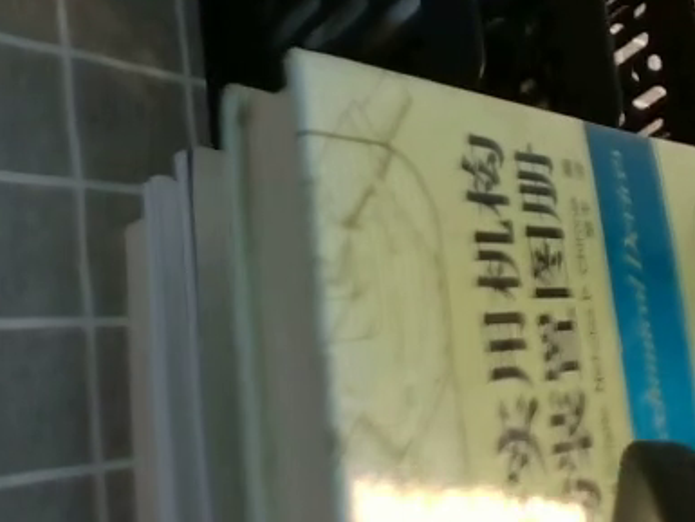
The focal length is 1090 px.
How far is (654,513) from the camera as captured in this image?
99 millimetres

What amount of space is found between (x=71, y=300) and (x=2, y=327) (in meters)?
0.026

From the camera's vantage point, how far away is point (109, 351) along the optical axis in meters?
0.330

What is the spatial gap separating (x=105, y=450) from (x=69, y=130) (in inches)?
4.00

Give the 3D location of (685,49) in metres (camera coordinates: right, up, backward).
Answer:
(0.138, 0.087, -0.458)

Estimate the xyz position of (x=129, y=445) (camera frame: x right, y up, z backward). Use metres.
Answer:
(-0.066, -0.056, -0.328)

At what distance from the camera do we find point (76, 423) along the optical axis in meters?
0.314

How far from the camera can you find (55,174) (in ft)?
1.091

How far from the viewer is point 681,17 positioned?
45.8 cm

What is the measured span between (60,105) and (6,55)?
0.89 inches

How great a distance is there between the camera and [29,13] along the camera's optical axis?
1.119 ft

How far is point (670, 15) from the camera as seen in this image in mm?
461

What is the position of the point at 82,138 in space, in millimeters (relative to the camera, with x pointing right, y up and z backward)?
(-85, 39, -344)

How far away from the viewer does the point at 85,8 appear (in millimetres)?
359

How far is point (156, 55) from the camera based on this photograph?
0.378 m
